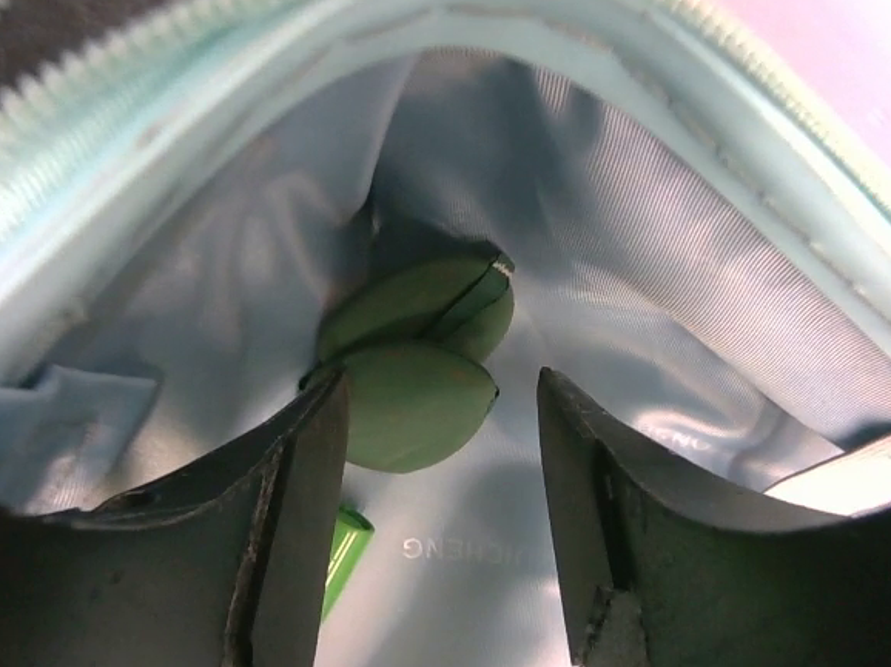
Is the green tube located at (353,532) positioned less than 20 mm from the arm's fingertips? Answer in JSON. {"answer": false}
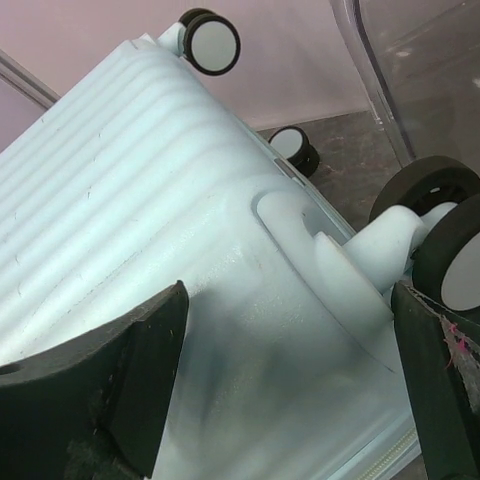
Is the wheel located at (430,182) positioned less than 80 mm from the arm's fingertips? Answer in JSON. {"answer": false}
